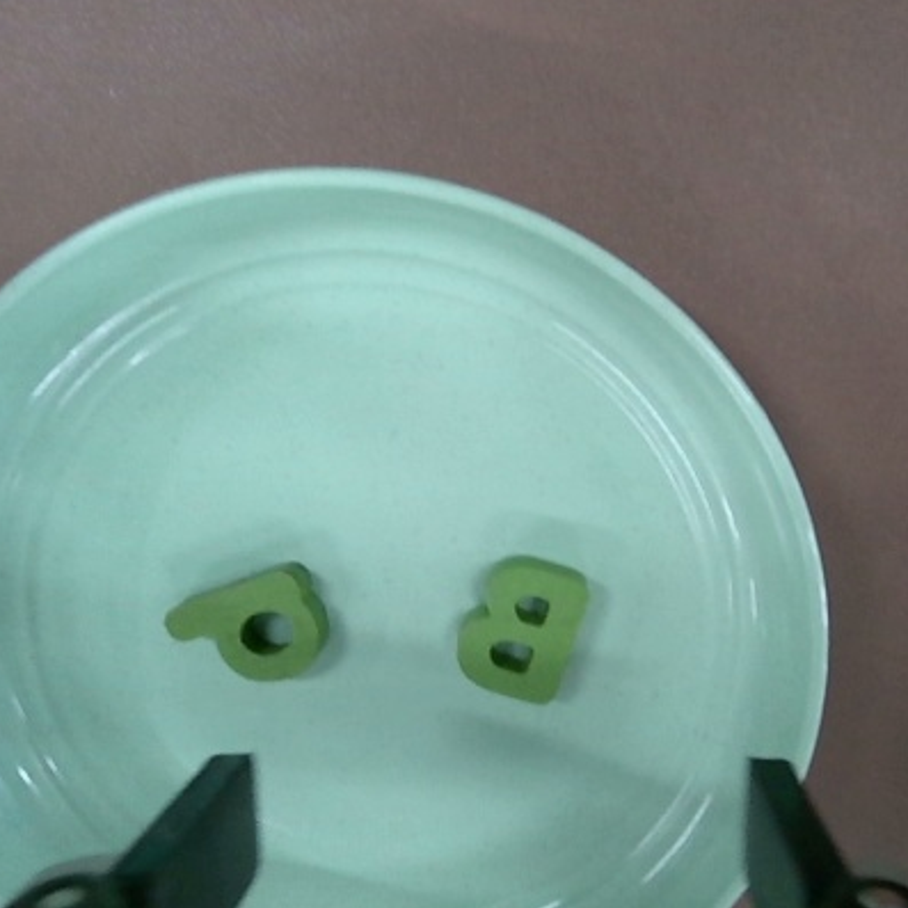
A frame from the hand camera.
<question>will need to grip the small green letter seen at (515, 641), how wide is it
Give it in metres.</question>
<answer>0.022 m</answer>
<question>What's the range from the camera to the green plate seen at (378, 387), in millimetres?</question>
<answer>192 mm</answer>
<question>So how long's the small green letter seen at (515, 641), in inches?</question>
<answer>1.2 in</answer>
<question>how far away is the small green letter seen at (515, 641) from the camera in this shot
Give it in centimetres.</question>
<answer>19.4 cm</answer>
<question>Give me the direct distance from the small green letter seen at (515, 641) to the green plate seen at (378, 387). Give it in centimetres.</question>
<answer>6.3 cm</answer>
